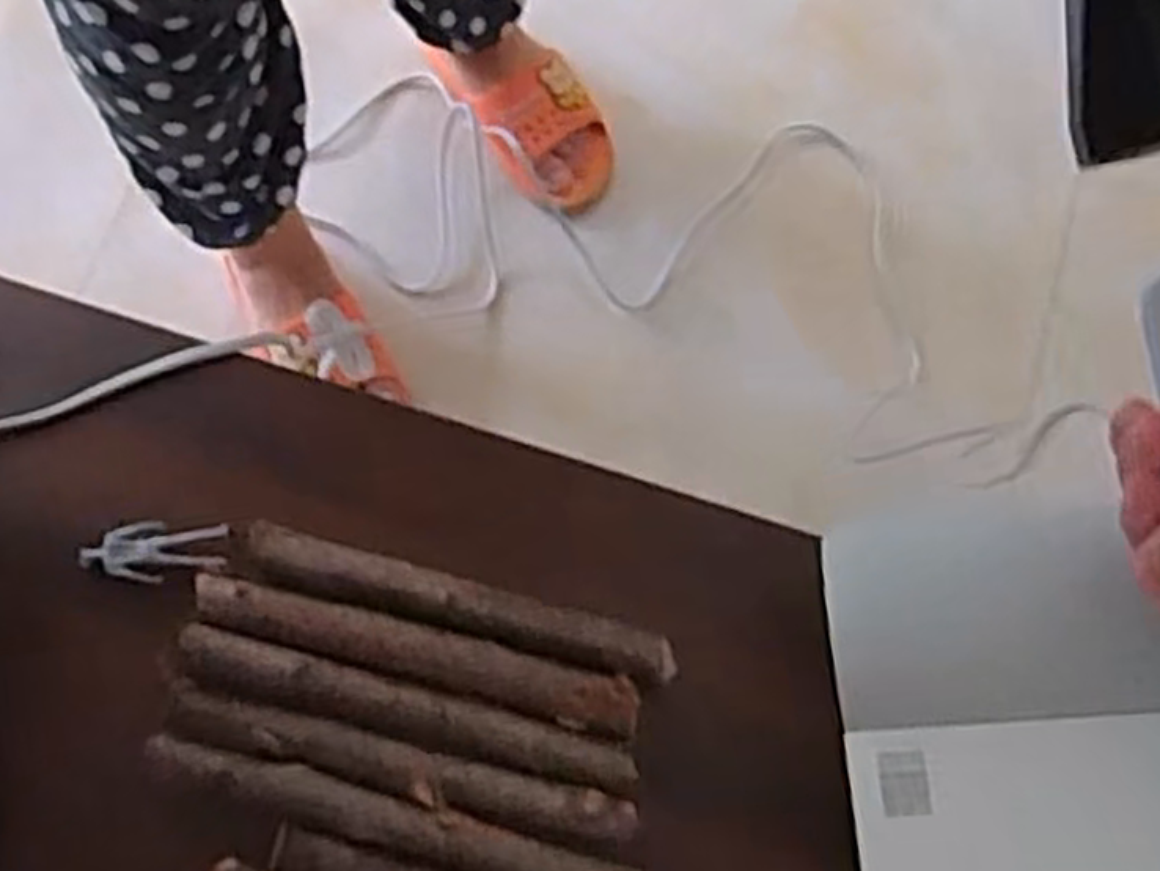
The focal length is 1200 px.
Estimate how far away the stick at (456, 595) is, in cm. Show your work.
Endpoints: (237, 545), (675, 665)
True span: about 18.7 cm
Apparent span = sqrt((675 - 237)^2 + (665 - 545)^2) = 454 px
Distance = focal length * true span / apparent span = 1200 * 18.7 / 454 = 49.4 cm
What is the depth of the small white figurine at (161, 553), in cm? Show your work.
Endpoints: (77, 552), (226, 558)
True span: about 6.3 cm
Apparent span = sqrt((226 - 77)^2 + (558 - 552)^2) = 149 px
Distance = focal length * true span / apparent span = 1200 * 6.3 / 149 = 50.7 cm
